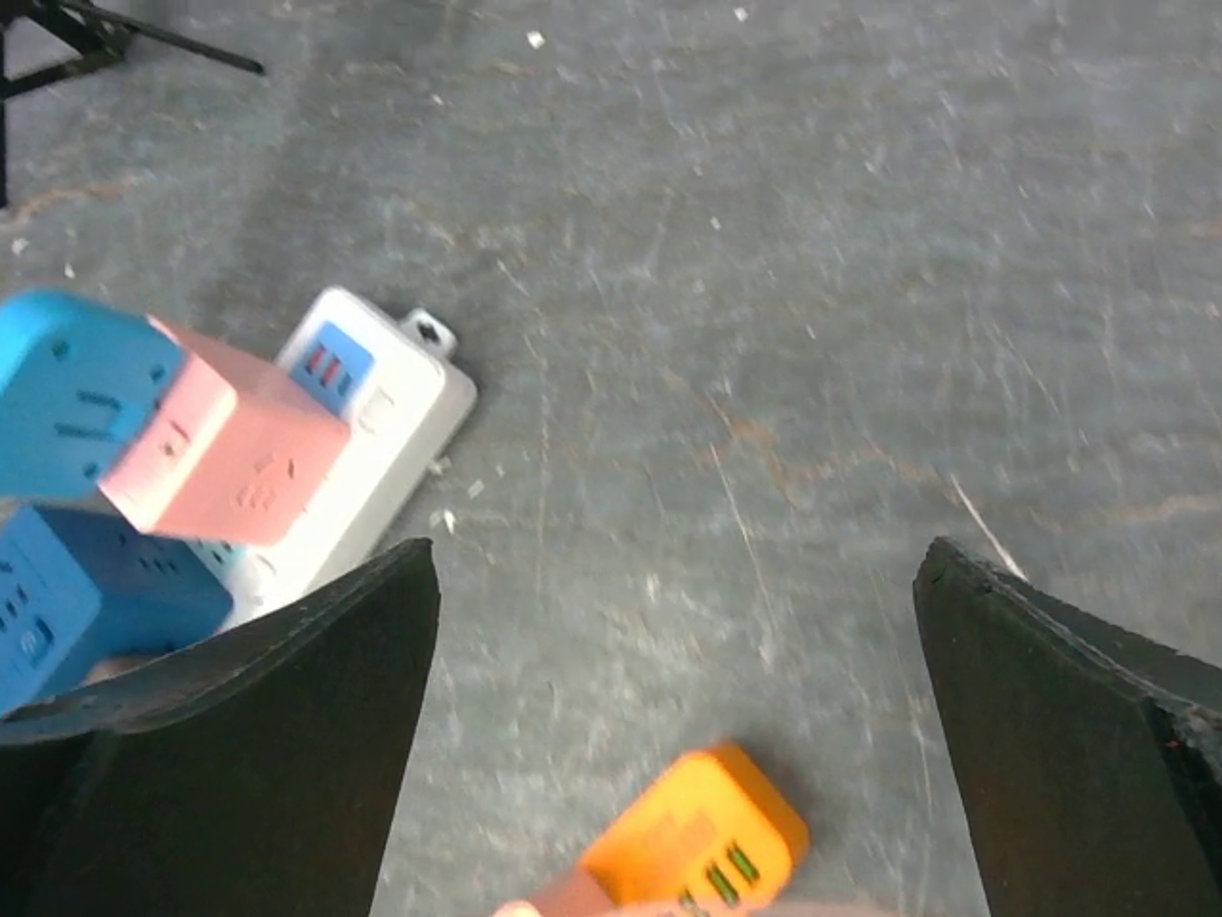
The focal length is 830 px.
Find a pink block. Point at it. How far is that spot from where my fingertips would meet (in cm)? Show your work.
Where the fingertips would meet: pixel (676, 554), depth: about 15.0 cm
Pink block: pixel (220, 472), depth: about 28.8 cm
Forward = object depth - fingertip depth = 28.8 - 15.0 = 13.8 cm
Right of the fingertips: about -16.1 cm
Down from the fingertips: about -1.3 cm
Straight-line distance = sqrt(forward^2 + right^2 + down^2) = sqrt(13.8^2 + (-16.1)^2 + (-1.3)^2) = 21.2 cm
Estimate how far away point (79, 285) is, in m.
0.440
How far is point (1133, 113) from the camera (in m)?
0.297
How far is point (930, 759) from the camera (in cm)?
27.5
